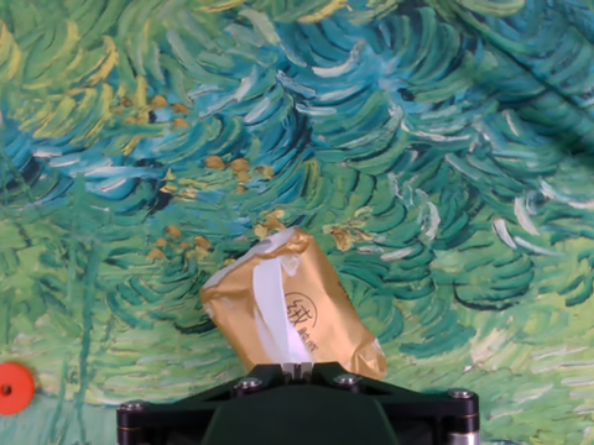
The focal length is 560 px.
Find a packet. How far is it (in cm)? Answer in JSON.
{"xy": [276, 302], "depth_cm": 36.3}
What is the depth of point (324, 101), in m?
0.463
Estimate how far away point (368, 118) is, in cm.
46.5
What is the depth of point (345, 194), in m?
0.463
